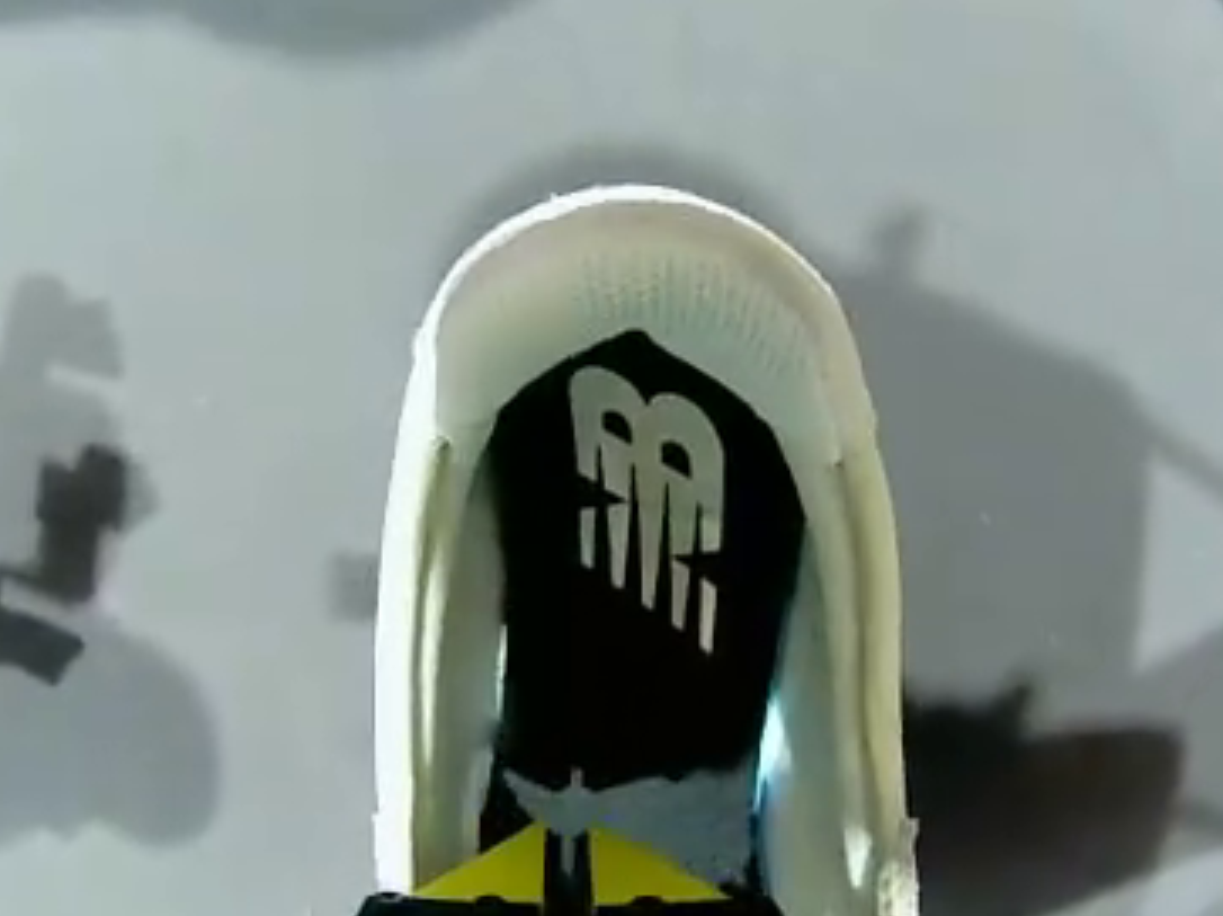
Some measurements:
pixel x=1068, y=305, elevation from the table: 0 millimetres
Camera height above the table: 182 millimetres
